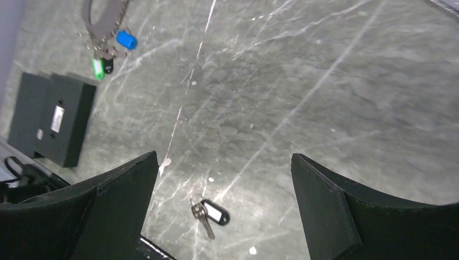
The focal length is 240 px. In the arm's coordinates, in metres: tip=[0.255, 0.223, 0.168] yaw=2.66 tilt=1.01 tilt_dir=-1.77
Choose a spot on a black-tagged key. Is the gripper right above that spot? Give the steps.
Black-tagged key: at (217, 213)
Going straight down, the gripper lands at: (282, 153)
Error right in the picture ≈ -0.090 m
Error up in the picture ≈ -0.082 m
Picture right, in the arm's axes = (cos(yaw), sin(yaw)) = (cos(2.66), sin(2.66)) = (-0.886, 0.463)
Picture up, in the arm's axes = (-sin(yaw), cos(yaw)) = (-0.463, -0.886)
Move = error right * picture right + error up * picture up = -0.090 * (-0.886, 0.463) + (-0.082) * (-0.463, -0.886) = (0.118, 0.031) m
New position = tip + move = (0.255, 0.223) + (0.118, 0.031) = (0.373, 0.254) m
Length of the move = sqrt(0.118^2 + 0.031^2) = 0.122 m
Lined up (within 0.02 m)? 0.122 >= 0.02, so no
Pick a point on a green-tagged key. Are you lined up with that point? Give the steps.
Green-tagged key: at (99, 74)
Going straight down, the gripper lands at: (282, 153)
Error right in the picture ≈ -0.328 m
Error up in the picture ≈ 0.141 m
Picture right, in the arm's axes = (cos(yaw), sin(yaw)) = (cos(2.66), sin(2.66)) = (-0.886, 0.463)
Picture up, in the arm's axes = (-sin(yaw), cos(yaw)) = (-0.463, -0.886)
Move = error right * picture right + error up * picture up = -0.328 * (-0.886, 0.463) + 0.141 * (-0.463, -0.886) = (0.225, -0.277) m
New position = tip + move = (0.255, 0.223) + (0.225, -0.277) = (0.480, -0.054) m
Length of the move = sqrt(0.225^2 + (-0.277)^2) = 0.357 m
Lined up (within 0.02 m)? 0.357 >= 0.02, so no
